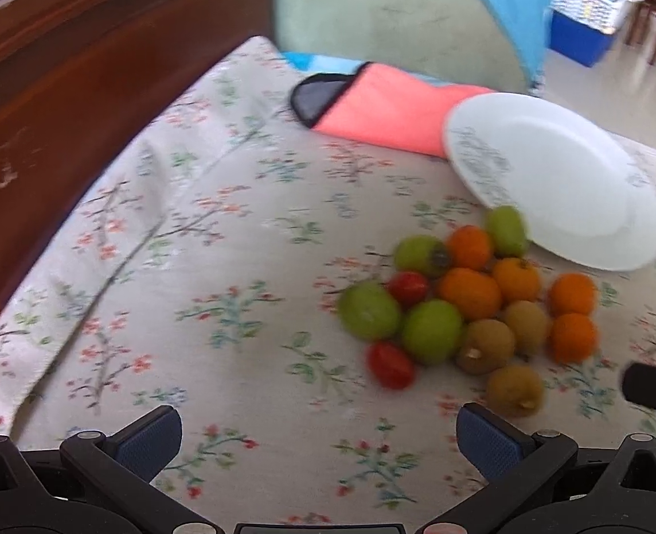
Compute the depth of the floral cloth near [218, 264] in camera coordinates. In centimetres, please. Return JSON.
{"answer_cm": 25.4}

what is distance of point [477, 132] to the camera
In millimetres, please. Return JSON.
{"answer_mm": 328}

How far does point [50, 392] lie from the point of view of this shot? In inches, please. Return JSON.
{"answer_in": 7.8}

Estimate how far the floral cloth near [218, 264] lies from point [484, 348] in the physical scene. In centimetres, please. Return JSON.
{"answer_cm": 16.0}

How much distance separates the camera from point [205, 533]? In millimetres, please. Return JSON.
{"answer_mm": 57}

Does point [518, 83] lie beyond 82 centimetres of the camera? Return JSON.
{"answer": false}

